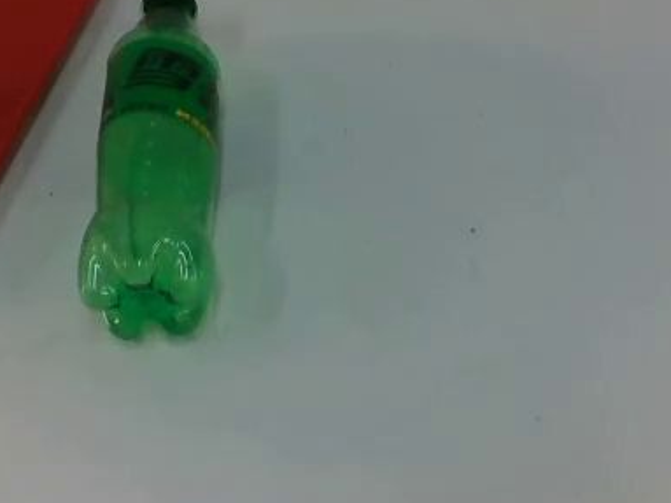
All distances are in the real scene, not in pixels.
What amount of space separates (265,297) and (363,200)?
0.263 feet

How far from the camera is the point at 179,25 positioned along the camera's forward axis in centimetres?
58.1

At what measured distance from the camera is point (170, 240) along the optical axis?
46.2 cm

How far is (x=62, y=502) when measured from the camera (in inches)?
17.03

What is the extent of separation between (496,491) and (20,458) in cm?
20.0

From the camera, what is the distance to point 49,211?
1.803 feet

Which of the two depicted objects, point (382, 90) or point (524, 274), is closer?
point (524, 274)

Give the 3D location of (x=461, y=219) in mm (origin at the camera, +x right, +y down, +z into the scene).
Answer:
(63, -16, 540)

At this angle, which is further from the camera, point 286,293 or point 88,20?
point 88,20

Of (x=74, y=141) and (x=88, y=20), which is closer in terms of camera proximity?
(x=74, y=141)

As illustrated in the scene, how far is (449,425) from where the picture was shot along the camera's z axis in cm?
45.7

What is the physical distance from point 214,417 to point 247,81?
0.763 feet

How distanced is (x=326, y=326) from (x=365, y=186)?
0.313ft

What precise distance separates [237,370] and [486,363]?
4.37 inches

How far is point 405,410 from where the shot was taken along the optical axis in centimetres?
46.2

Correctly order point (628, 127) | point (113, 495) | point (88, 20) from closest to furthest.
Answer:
point (113, 495), point (628, 127), point (88, 20)

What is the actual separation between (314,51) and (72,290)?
0.217 meters

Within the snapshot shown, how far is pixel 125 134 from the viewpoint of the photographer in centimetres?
50.4

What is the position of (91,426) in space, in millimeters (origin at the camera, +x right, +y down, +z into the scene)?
(-106, 77, 458)

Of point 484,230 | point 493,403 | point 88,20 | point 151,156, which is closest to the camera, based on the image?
point 493,403

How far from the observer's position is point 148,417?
0.460 metres

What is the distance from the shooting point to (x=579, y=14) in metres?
0.653

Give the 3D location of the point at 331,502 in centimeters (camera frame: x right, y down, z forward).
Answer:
(-0.1, 10.2, 43.2)
